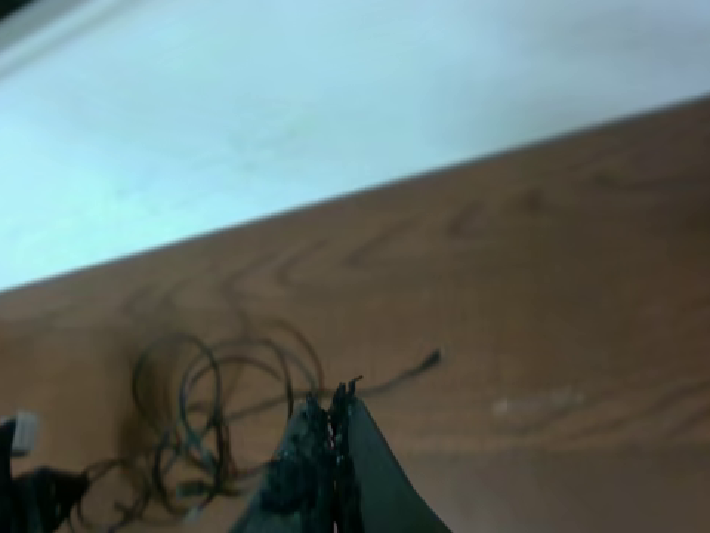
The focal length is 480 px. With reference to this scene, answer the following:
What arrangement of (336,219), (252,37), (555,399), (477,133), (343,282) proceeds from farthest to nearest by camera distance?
(336,219)
(343,282)
(477,133)
(555,399)
(252,37)

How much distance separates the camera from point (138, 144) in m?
0.566

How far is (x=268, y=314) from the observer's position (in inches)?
25.61

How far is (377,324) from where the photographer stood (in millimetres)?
587

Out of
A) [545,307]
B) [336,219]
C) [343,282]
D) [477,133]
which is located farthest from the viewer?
[336,219]

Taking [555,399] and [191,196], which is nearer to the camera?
[555,399]

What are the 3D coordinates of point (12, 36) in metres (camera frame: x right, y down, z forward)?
(-0.344, -0.232, 0.449)

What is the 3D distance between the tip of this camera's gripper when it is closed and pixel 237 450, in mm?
545

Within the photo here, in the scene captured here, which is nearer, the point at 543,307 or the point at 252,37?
the point at 252,37

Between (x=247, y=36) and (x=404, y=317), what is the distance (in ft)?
1.140

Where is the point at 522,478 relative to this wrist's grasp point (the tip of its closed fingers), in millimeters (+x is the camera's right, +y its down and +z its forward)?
(167, 167, 374)

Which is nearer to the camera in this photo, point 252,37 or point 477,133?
point 252,37

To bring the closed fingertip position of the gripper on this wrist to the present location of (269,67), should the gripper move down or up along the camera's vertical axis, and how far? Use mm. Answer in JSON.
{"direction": "up", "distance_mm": 237}

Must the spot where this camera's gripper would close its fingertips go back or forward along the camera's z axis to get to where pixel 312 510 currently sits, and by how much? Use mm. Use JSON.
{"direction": "back", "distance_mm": 34}

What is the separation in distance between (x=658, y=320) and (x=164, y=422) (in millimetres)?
596

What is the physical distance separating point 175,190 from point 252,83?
22.8 cm

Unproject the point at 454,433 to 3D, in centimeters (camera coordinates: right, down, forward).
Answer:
(10.2, 17.2, 50.7)

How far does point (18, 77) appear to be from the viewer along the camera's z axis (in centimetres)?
46.7

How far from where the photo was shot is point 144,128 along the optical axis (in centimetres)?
54.1

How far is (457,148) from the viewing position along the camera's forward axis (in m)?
0.611

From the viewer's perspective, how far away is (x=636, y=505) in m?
0.432

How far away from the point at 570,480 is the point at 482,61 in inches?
16.15

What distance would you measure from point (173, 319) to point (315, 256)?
0.805ft

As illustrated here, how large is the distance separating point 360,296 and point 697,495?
0.369 meters

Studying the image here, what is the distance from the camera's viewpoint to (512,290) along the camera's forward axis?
0.547 metres

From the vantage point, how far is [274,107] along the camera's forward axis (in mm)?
528

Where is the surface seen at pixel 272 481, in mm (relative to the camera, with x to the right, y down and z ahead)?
(-12, 30, 66)
